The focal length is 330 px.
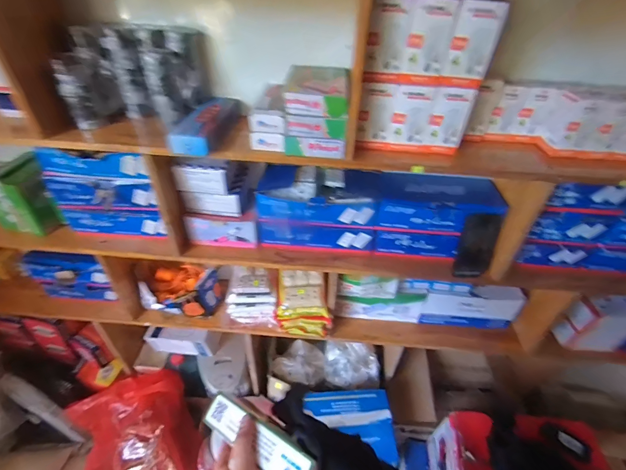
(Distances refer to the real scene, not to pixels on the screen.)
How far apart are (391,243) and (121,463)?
1097 millimetres

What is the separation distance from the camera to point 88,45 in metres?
0.67

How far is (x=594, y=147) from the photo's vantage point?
686mm

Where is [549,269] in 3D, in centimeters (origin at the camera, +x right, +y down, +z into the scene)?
(60.9, 8.8, 84.5)

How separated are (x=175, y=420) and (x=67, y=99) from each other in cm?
105.3

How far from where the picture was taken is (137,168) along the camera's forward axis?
72.5cm

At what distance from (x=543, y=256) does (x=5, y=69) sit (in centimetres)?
120.0

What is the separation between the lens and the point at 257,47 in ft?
3.70

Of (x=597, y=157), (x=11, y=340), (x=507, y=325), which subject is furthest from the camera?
(x=11, y=340)

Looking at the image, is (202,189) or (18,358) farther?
(18,358)

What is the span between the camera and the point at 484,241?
0.78m

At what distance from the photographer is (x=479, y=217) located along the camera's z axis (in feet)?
2.45

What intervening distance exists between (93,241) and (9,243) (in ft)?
0.96

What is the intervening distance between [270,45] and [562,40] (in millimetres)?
817

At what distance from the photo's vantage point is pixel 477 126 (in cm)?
68.9

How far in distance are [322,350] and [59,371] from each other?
0.98m

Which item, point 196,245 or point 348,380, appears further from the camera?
point 348,380

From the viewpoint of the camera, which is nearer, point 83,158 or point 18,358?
point 83,158

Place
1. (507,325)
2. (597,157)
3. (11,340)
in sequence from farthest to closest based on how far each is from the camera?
(11,340) > (507,325) > (597,157)

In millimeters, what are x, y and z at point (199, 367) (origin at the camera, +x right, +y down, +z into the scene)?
(-405, 472, 1171)

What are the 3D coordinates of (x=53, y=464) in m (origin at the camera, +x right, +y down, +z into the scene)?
(-0.956, 0.845, 1.212)

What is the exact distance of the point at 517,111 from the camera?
685 millimetres

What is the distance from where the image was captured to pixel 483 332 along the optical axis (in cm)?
103.6
